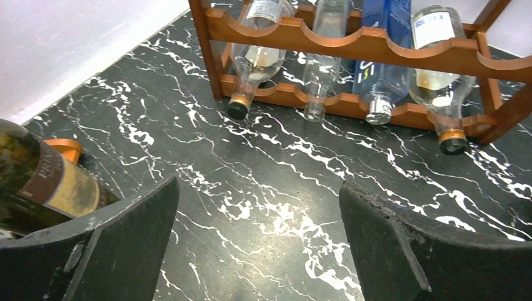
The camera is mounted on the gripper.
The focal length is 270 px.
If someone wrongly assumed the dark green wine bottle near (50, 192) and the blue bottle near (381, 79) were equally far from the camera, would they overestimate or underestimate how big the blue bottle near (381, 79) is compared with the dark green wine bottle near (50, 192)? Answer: underestimate
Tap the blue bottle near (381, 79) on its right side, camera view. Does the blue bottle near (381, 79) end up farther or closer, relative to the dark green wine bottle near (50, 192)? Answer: closer
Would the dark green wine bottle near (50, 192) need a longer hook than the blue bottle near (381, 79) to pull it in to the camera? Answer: no
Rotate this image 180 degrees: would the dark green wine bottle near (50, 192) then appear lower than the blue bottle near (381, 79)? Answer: no
